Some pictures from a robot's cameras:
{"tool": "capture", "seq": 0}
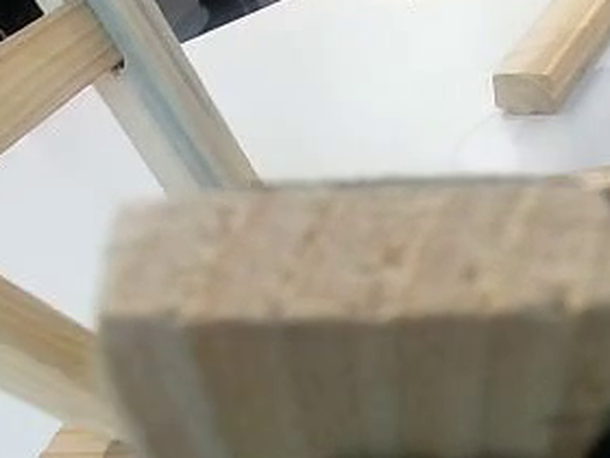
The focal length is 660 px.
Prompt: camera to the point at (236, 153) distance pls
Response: About 29.1 cm

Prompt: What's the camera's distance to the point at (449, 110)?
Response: About 39.0 cm

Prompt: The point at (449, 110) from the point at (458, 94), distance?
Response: About 1.6 cm

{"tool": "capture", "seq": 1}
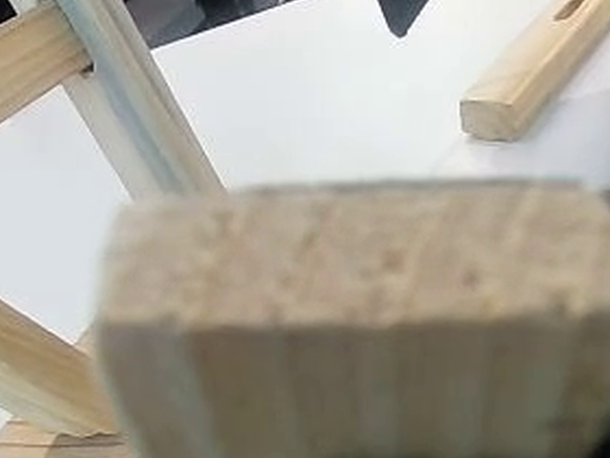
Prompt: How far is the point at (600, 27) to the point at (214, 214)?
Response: About 41.2 cm

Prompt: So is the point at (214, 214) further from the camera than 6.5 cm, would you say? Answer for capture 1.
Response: No

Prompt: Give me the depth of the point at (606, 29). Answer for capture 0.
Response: About 36.6 cm

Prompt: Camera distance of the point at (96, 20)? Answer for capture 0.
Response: About 27.3 cm

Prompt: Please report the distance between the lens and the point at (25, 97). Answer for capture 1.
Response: About 25.7 cm

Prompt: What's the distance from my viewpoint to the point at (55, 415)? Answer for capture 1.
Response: About 23.2 cm

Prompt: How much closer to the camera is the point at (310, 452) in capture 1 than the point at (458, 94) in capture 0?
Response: 35.2 cm

